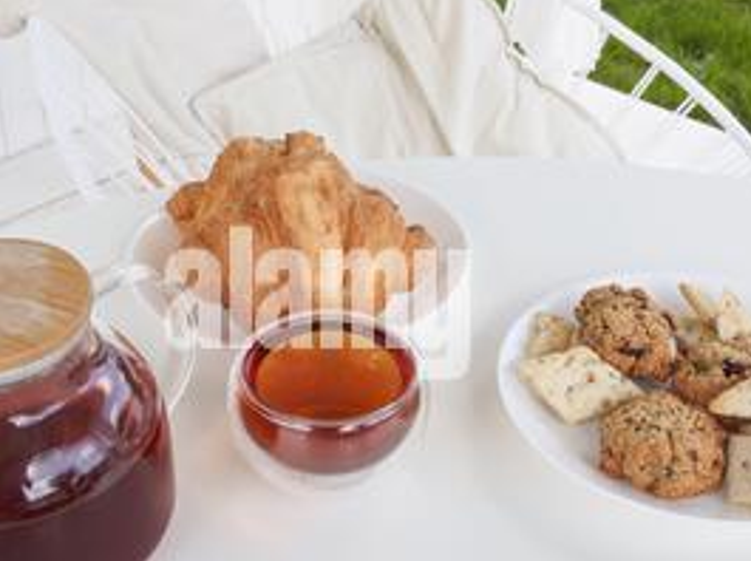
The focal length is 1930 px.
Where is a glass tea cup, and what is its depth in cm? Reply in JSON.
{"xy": [324, 398], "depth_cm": 91.2}
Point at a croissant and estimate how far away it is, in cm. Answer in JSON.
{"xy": [298, 228], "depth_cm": 96.8}
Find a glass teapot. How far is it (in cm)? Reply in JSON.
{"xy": [4, 434], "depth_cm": 81.0}
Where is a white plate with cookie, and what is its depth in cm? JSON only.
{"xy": [709, 375], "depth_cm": 94.2}
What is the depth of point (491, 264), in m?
1.082
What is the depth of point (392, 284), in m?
0.981
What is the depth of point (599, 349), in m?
0.968
